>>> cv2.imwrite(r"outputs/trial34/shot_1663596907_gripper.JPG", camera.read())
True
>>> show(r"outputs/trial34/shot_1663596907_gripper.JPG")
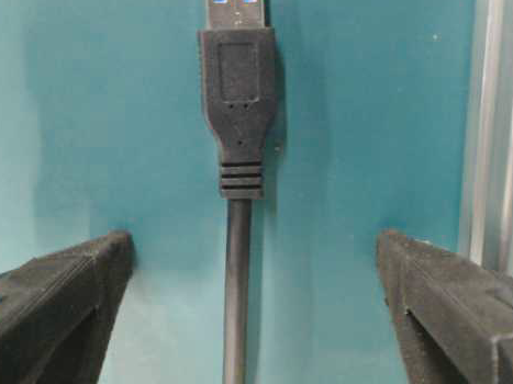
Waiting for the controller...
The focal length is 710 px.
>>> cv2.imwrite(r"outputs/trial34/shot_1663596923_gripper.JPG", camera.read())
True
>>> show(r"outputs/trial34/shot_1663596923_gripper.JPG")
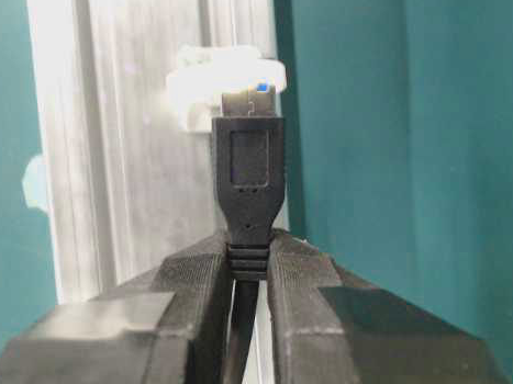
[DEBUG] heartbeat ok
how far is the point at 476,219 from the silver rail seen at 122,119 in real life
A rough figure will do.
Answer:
111 mm.
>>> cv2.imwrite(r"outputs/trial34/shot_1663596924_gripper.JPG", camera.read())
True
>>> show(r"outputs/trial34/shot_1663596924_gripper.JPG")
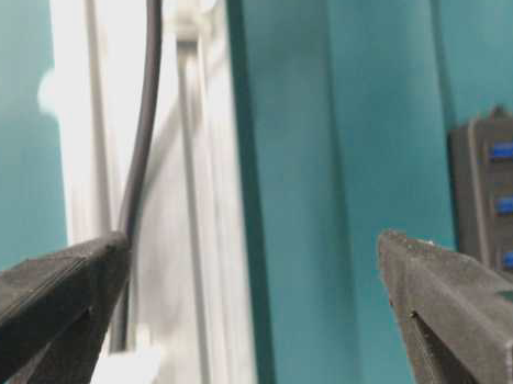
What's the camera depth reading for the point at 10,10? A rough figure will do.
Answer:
276 mm.
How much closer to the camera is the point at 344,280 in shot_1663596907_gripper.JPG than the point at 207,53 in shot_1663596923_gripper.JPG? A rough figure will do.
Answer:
29 mm.
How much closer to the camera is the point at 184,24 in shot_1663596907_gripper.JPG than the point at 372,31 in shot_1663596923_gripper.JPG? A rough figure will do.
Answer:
64 mm.
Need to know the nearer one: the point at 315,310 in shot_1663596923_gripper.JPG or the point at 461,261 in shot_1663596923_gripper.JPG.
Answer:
The point at 315,310 in shot_1663596923_gripper.JPG.
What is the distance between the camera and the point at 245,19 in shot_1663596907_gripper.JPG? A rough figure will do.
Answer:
144 mm.
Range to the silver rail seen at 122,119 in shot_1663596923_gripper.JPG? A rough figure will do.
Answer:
197 mm.
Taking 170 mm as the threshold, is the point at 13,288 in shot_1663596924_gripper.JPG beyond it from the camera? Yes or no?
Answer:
No.
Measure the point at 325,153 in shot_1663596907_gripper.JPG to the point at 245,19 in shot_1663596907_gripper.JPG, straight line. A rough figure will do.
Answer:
35 mm.
